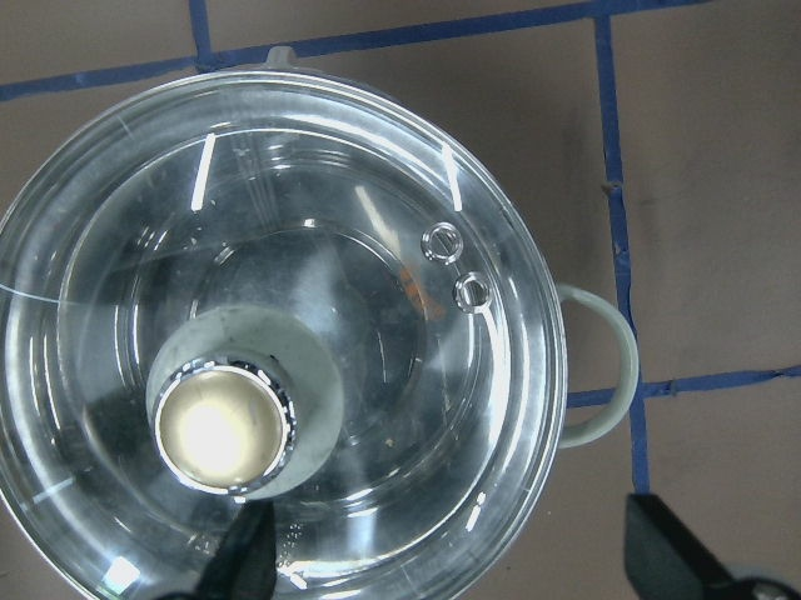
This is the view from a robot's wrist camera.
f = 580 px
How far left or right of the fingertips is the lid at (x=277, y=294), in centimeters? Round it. 8 centimeters left to line up with the lid at (x=277, y=294).
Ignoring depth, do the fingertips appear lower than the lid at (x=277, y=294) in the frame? Yes.
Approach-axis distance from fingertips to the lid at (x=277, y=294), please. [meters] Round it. Something like 0.16 meters.
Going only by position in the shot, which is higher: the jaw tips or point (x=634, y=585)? In the shot, the jaw tips appear higher than point (x=634, y=585).
